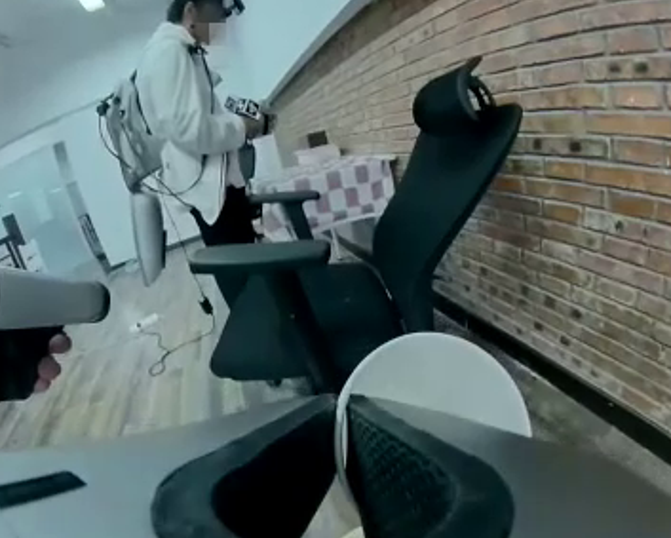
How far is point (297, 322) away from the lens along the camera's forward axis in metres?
0.519

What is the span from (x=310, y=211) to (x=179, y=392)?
1.044 meters

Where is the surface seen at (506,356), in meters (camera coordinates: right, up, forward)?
(0.661, -0.345, 0.991)

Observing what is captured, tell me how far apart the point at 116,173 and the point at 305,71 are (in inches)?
107.78

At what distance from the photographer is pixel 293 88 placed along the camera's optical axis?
2156 mm

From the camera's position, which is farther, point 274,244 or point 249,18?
point 249,18

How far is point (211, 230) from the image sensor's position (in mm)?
1103

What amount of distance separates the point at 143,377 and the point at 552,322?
1.871m

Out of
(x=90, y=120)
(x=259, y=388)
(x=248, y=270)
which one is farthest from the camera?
(x=90, y=120)

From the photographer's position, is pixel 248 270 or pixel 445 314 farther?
pixel 445 314

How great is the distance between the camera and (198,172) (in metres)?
0.968

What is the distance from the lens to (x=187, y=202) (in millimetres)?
1012

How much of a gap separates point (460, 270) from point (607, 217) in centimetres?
63.5

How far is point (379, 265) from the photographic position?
0.932m

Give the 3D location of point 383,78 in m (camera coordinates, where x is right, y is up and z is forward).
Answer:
(0.207, 0.839, 1.108)

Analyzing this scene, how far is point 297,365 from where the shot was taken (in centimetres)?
63.2

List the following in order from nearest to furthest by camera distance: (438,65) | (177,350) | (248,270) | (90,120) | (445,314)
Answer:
(248,270) < (438,65) < (445,314) < (177,350) < (90,120)

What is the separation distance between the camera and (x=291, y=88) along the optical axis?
220.5cm

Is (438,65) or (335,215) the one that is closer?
(438,65)

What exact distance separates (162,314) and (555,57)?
250.7cm

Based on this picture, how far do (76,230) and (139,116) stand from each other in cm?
432.6

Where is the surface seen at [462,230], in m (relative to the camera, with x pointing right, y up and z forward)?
(0.491, 0.145, 1.039)

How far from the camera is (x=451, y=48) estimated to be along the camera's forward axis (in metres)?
0.737
